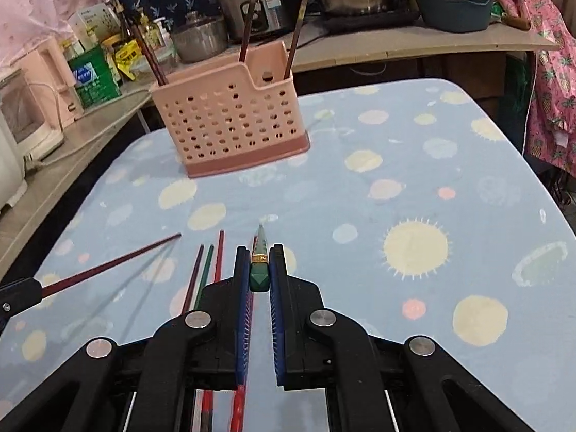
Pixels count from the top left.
Q1. Can you tell whether the red chopstick located at (x=206, y=421) is farther from the camera or closer to it than the green chopstick located at (x=208, y=261)?
A1. closer

Q2. Please say whether the pink perforated utensil basket located at (x=231, y=114) is too wide for gripper fingers that open to 7 cm. Answer yes or no.
A2. Yes.

Q3. camera-relative depth of the pink perforated utensil basket located at (x=231, y=114) versus the red chopstick located at (x=206, y=421): farther or closer?
A3. farther

Q4. Tell me if the red chopstick located at (x=206, y=421) is up or down from the green chopstick located at (x=208, y=261) in this photo.
A4. down

Q5. To be placed on the pink perforated utensil basket located at (x=231, y=114), does the green chopstick located at (x=208, y=261) have to go down or up in the frame?
A5. up

